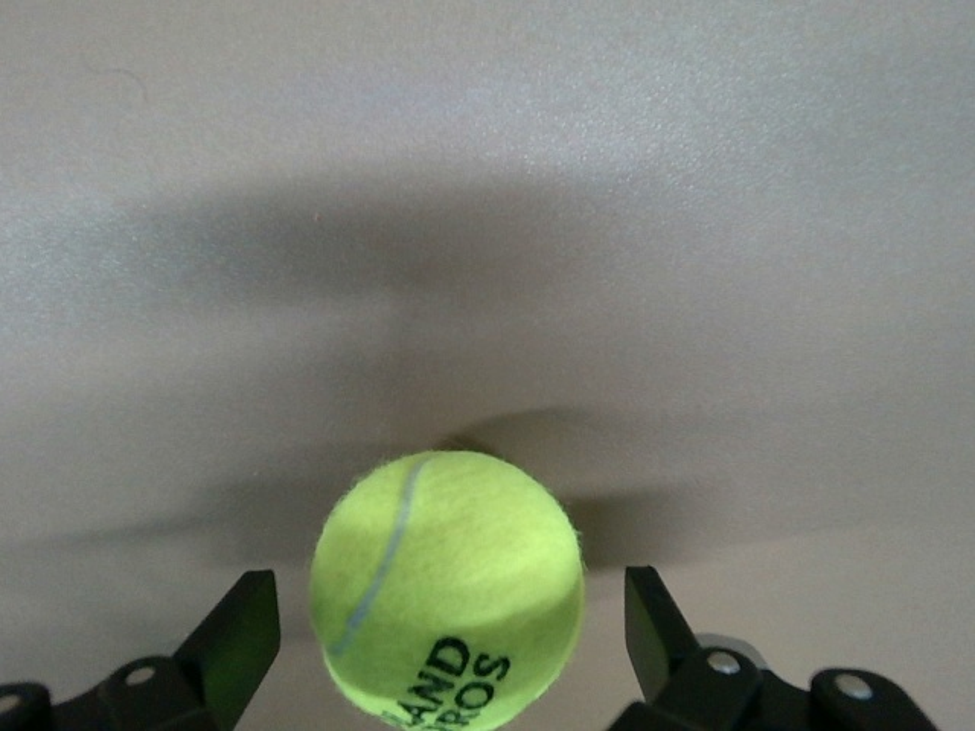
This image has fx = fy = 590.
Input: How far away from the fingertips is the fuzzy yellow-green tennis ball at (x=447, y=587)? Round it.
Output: 0.04 m.
